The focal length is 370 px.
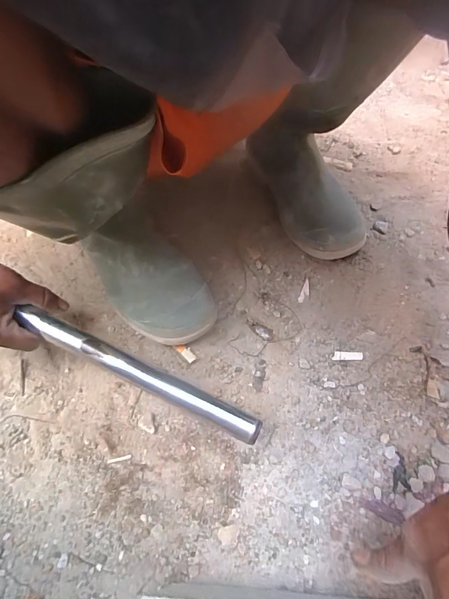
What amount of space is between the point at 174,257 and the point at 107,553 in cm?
31.2

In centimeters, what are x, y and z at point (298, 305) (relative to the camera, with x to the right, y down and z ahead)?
(9.6, 0.8, 47.3)

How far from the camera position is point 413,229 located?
1.690 feet

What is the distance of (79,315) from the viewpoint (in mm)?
474

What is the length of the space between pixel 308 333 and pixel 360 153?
0.341 metres

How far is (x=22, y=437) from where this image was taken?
0.400m

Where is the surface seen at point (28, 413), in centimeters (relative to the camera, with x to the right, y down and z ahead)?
(-21.6, 12.5, 40.9)

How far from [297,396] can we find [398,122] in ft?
1.748

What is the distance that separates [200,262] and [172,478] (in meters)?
0.272

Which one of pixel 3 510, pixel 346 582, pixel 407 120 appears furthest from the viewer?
pixel 407 120

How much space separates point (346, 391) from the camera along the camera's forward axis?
414mm

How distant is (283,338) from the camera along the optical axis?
1.498 feet

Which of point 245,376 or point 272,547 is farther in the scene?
point 245,376

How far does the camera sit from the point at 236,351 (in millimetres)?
443

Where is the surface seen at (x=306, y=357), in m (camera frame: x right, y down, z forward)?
(0.097, 0.069, 0.435)

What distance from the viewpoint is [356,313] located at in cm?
46.0

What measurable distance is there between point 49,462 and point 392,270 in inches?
18.34

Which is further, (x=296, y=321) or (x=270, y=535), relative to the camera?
(x=296, y=321)

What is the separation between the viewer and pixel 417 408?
399 mm

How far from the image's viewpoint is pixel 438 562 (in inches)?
8.72

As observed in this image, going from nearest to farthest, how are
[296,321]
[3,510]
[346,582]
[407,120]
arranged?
[346,582] < [3,510] < [296,321] < [407,120]

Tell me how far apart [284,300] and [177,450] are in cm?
22.3
